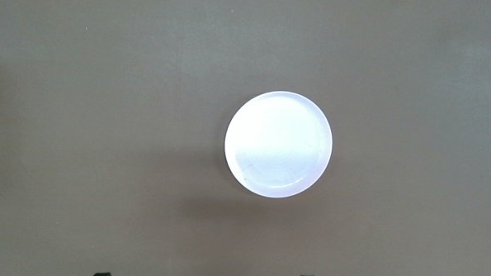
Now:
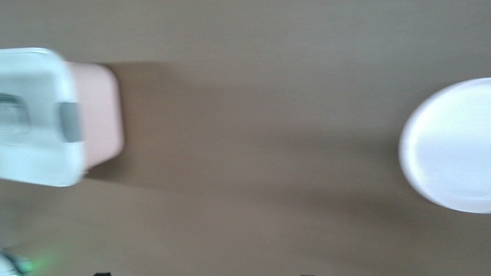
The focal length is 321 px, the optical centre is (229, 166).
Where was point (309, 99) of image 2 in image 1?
[143, 104]
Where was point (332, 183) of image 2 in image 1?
[169, 182]
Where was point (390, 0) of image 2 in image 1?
[206, 22]
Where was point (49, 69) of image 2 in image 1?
out of view
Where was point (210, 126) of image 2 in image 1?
[42, 131]
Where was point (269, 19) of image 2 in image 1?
[100, 25]
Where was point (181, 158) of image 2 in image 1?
[7, 166]
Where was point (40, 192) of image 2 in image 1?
out of view
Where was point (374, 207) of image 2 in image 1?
[206, 200]
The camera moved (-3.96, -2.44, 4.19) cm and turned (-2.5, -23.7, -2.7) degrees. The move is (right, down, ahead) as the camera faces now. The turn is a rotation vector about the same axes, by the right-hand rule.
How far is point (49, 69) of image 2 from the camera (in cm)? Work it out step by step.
Same point in image 1: out of view, so can't triangulate
Depth by eye ~ 48.6 cm
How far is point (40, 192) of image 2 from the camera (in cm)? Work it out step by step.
Same point in image 1: out of view, so can't triangulate
Depth by eye ~ 83.0 cm
